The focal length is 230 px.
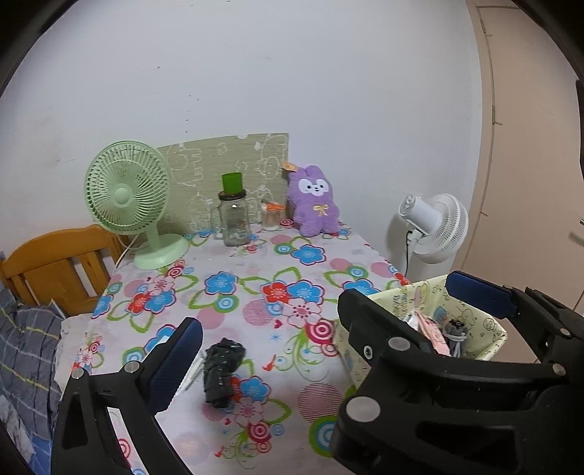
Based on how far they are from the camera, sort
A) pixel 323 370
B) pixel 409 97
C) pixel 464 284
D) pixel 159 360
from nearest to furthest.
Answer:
pixel 159 360 → pixel 464 284 → pixel 323 370 → pixel 409 97

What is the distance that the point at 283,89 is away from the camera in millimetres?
538

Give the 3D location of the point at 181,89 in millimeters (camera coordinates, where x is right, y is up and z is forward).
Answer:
(-321, 469, 447)

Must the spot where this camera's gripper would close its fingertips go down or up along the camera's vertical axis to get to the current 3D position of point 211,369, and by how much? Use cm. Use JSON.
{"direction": "down", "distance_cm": 11.1}

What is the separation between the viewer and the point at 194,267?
505 mm

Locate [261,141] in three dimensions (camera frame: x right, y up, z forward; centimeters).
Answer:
(-10.0, 33.8, 60.7)

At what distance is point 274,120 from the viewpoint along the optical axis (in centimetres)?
58.3

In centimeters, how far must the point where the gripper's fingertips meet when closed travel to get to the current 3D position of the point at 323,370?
20.6

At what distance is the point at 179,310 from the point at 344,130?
706 mm

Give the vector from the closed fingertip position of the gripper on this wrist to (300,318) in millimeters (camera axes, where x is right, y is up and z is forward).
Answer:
(10, -74, 244)

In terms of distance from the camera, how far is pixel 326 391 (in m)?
0.257

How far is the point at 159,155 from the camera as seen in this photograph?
36.9 cm

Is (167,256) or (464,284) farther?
(167,256)

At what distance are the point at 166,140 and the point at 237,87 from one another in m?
0.254

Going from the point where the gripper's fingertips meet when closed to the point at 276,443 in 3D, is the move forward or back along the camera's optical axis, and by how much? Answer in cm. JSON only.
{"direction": "forward", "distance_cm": 6.4}

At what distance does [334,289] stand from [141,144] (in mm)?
494

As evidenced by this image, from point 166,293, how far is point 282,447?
0.373 metres

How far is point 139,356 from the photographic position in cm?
27.9

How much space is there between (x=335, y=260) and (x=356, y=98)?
56.0 centimetres

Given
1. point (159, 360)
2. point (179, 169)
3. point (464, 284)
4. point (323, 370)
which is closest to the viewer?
point (159, 360)

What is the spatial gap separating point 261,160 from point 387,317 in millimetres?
654

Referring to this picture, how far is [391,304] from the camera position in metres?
0.284

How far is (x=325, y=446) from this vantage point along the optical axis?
18.9 centimetres

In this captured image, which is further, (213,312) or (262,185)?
(262,185)

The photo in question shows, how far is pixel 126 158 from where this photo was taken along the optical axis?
0.324 metres

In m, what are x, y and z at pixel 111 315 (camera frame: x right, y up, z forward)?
(-0.388, -0.128, 0.346)

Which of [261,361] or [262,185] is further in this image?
[262,185]
